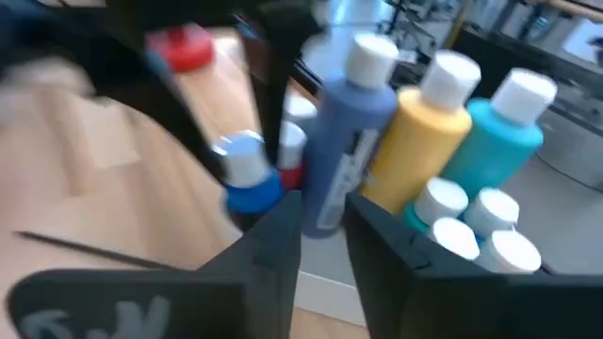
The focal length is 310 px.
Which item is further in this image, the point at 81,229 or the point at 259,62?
the point at 81,229

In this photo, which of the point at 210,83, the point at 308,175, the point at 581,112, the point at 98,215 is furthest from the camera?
the point at 581,112

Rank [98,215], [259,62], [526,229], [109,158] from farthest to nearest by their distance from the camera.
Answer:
[526,229] → [109,158] → [98,215] → [259,62]

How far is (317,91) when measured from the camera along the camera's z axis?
17.85 inches

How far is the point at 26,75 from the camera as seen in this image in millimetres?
368

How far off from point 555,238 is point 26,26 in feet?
6.773

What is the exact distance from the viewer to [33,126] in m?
0.310

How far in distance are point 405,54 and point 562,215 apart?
1.669 m

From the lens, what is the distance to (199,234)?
0.256 meters

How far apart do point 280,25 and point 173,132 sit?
0.068m

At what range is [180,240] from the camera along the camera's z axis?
250mm

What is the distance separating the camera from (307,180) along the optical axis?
229mm

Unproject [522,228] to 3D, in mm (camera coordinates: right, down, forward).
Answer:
(1159, 296, 1570)

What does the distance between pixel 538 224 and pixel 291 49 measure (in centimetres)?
198.0

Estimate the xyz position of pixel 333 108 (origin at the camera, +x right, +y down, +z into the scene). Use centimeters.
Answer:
(2.1, -3.9, 18.9)

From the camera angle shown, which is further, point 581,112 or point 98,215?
point 581,112

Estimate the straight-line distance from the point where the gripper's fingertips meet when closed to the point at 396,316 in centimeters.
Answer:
4.6

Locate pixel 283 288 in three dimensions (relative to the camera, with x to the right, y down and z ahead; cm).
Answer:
(-0.3, 2.4, 6.3)

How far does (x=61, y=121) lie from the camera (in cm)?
32.2

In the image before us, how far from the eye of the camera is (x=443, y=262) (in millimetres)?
61

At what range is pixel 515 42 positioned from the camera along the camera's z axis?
1.948 metres

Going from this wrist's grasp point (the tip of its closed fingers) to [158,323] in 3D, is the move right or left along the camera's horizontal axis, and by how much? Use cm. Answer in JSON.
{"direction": "left", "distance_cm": 2.6}

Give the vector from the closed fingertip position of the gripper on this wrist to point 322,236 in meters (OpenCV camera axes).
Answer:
(0.010, 0.038, 0.155)

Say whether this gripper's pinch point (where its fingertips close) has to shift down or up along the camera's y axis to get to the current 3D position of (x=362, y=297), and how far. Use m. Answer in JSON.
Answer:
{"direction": "down", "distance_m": 0.018}

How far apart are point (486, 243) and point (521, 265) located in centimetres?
1.9

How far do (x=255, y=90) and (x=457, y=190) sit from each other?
0.461 feet

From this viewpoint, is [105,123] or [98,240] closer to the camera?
[98,240]
